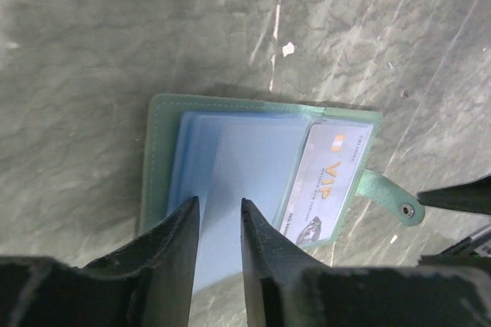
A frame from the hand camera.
[INFO] the whitish-grey credit card lateral offset from jaws: right 6.9 cm
[INFO] the whitish-grey credit card offset from the gripper tips along pointing direction: 5.5 cm
